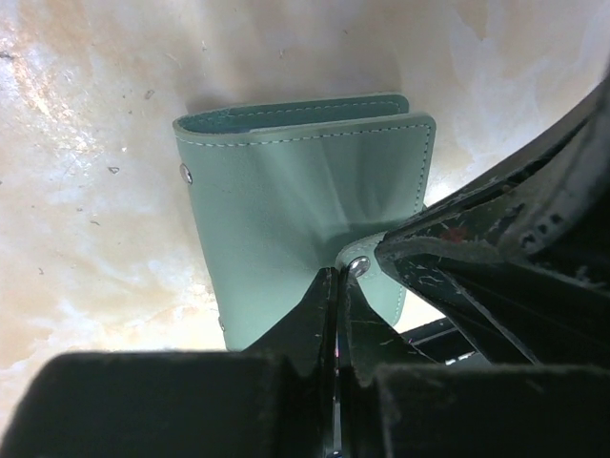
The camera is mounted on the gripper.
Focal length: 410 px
Q1. Need depth of pixel (87,416) from the camera. Tell me briefly.
A1. Roughly 3.2 cm from the viewpoint.

Q2. is pixel (203,280) further away than 30 cm from cam
A2. nope

Q3. In three-dimensional space, how far apart are pixel (498,31) and pixel (87,416)? Answer in a sentence.
A3. My estimate is 14.4 cm.

